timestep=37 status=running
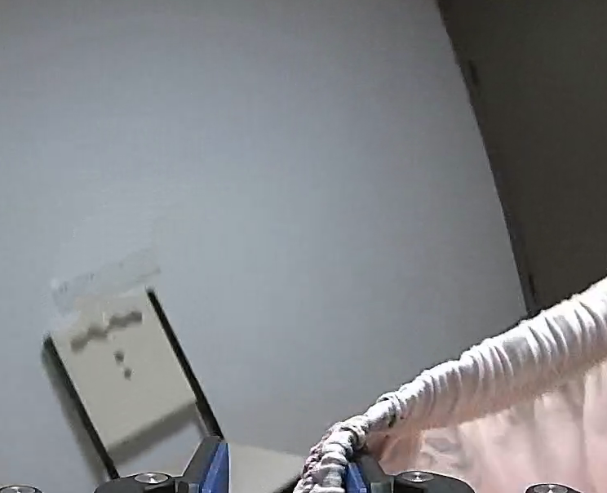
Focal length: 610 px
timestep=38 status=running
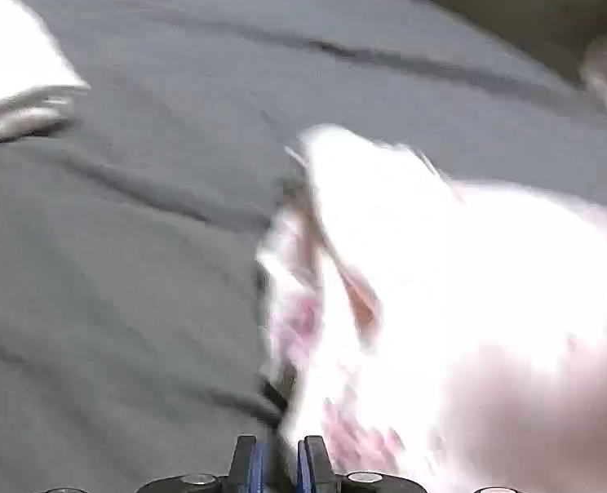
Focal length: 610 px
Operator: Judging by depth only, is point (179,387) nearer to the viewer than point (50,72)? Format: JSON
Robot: {"result": true}
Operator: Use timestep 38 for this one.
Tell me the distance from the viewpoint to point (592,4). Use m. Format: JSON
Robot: {"result_m": 1.97}
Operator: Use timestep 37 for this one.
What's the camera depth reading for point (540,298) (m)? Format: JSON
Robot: {"result_m": 2.70}
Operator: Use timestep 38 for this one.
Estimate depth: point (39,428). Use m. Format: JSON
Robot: {"result_m": 0.20}
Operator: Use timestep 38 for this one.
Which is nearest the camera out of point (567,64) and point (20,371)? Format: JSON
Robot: {"result": "point (20,371)"}
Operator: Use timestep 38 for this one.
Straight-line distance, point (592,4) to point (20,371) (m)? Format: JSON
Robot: {"result_m": 2.32}
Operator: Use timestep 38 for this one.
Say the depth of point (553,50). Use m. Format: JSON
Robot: {"result_m": 2.15}
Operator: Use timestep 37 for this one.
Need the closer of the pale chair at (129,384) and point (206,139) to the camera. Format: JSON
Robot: {"result": "pale chair at (129,384)"}
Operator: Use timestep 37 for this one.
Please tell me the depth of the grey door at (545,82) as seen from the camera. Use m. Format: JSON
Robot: {"result_m": 2.35}
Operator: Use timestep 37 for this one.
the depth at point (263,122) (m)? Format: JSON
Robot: {"result_m": 1.99}
